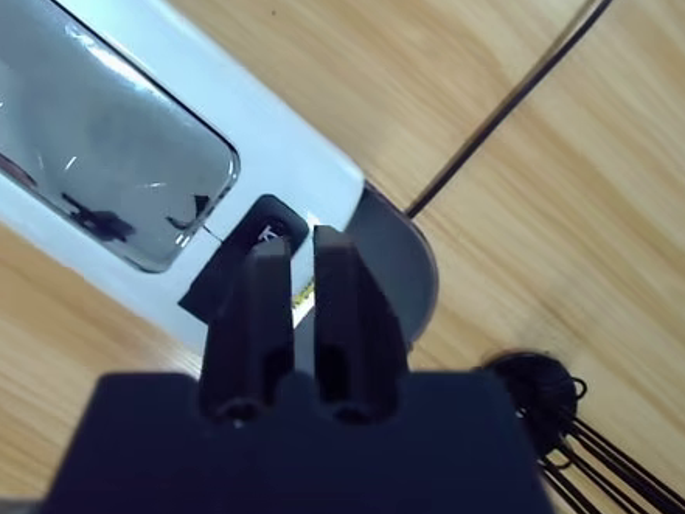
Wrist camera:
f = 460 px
camera to point x=121, y=120 distance pls
Use mm. Roughly is fine. Tell me briefly.
Point x=121, y=120 lies at roughly 133 mm from the camera.
Looking at this photo, what's the depth of the grey lid near x=396, y=266 in mm? Roughly is fine. Use a full sentence.
In camera coordinates, the grey lid near x=396, y=266 has a depth of 214 mm.
What depth does the camera see point x=643, y=224 at in mm? Roughly is fine. Tell me briefly.
Along the camera's viewing axis, point x=643, y=224 is 432 mm out.
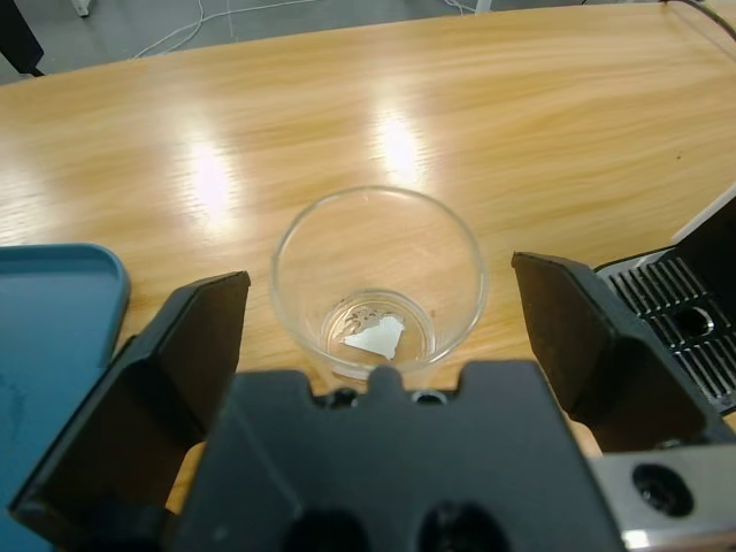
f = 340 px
camera to the blue tray near x=52, y=346 distance pls
Use mm. Roughly is fine. Use a full sentence.
The blue tray near x=52, y=346 lies at roughly 176 mm from the camera.
Looking at this photo, what's the depth of point x=43, y=443 in mm? Roughly is fine. Tell me briefly.
In camera coordinates, point x=43, y=443 has a depth of 154 mm.
What depth does the camera see point x=713, y=143 at in mm? Roughly is fine. Tell me briefly.
Along the camera's viewing axis, point x=713, y=143 is 273 mm out.
